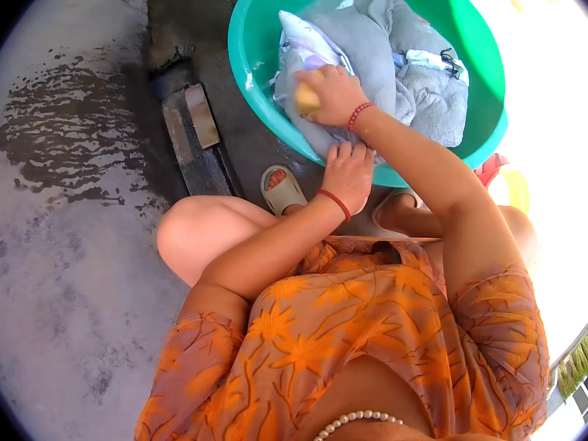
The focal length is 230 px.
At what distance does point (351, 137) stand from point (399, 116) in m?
0.131

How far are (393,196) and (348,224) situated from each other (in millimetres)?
161

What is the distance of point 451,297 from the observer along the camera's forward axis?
188mm

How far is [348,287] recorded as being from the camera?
9.20 inches

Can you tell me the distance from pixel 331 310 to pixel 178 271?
0.257m

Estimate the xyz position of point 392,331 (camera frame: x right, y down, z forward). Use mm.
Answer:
(84, 96, 165)

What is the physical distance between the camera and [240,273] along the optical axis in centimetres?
29.3

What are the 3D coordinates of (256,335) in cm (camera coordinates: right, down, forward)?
(-3.5, 10.6, 18.9)

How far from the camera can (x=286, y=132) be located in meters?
0.428

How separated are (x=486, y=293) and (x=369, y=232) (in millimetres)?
592

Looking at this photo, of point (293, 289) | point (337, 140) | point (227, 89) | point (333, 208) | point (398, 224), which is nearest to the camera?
point (293, 289)

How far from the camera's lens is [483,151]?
1.259ft

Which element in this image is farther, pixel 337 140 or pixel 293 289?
pixel 337 140

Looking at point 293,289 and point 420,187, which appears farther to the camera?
point 420,187

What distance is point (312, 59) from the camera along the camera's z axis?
387 millimetres

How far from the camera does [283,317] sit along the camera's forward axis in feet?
0.671

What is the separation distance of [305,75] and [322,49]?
0.509 ft

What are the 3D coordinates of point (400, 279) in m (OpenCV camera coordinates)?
(0.119, 0.066, 0.228)

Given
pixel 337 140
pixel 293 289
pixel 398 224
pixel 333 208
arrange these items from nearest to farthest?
pixel 293 289, pixel 333 208, pixel 337 140, pixel 398 224

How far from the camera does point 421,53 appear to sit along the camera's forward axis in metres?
0.379

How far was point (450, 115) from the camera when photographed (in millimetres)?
388

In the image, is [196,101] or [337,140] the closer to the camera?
[337,140]

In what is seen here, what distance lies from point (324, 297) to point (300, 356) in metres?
0.074
